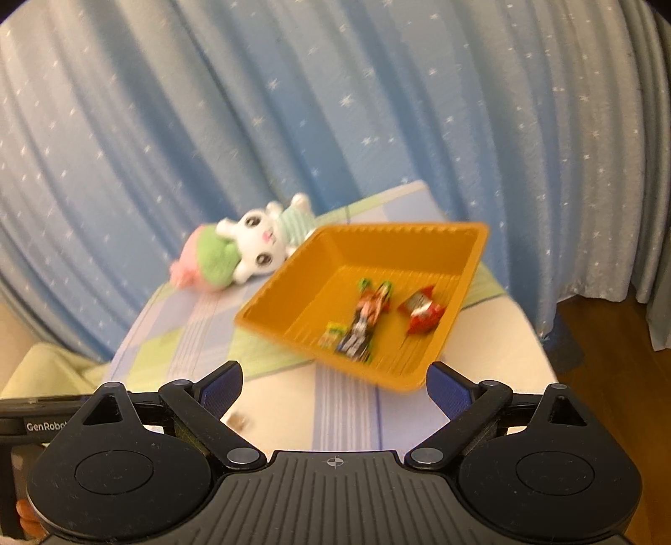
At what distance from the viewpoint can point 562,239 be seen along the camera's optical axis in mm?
879

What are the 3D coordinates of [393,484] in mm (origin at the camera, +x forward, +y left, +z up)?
(49, -11, -35)

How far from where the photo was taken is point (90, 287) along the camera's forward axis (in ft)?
3.181

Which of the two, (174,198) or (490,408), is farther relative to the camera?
(174,198)

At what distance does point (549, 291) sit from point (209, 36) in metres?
1.172

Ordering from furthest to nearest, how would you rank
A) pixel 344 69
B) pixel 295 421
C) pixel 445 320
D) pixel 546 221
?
pixel 546 221 → pixel 344 69 → pixel 295 421 → pixel 445 320

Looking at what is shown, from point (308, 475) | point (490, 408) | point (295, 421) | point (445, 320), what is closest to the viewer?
point (308, 475)

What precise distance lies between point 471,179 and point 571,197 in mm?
401

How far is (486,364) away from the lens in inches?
10.98

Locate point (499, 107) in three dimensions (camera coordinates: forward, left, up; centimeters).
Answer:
(57.9, -39.0, 43.5)

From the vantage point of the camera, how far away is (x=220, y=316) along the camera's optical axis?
1.848 ft

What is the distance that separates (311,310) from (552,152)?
2.599 feet

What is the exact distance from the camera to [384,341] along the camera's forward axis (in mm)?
355

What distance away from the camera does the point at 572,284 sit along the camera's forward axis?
1.021m

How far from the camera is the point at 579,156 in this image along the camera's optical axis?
68.5 centimetres

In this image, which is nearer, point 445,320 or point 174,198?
point 445,320

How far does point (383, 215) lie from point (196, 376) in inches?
17.45

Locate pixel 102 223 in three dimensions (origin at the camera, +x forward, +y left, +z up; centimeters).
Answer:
(77.5, 73.0, 21.0)

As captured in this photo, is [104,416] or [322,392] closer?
[104,416]

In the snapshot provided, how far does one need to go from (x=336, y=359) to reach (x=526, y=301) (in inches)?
36.79

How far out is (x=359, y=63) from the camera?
52.0 centimetres

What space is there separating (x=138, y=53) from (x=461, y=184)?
0.929 metres

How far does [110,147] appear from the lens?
0.631m
